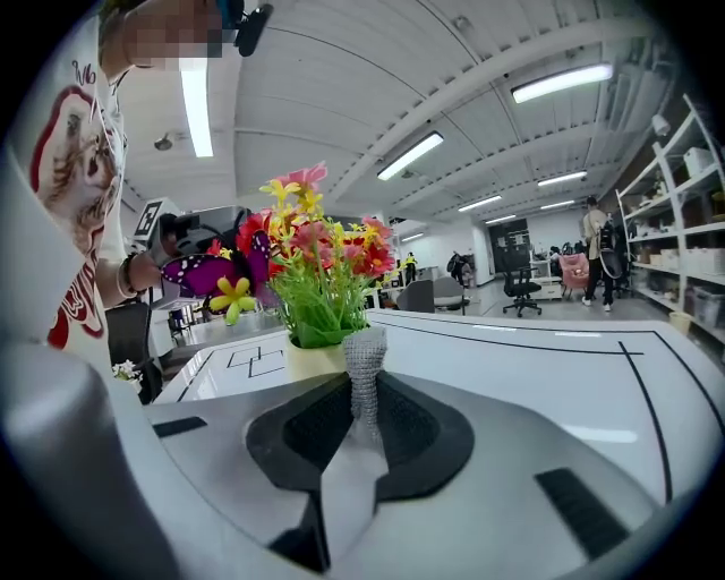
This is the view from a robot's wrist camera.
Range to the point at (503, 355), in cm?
18.8cm.

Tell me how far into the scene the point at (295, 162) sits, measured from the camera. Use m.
2.299m.

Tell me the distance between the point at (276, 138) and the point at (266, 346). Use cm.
269.3cm.

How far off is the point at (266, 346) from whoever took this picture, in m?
0.375m.

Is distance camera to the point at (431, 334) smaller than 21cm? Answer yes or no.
No.

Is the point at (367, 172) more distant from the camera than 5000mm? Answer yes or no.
No.

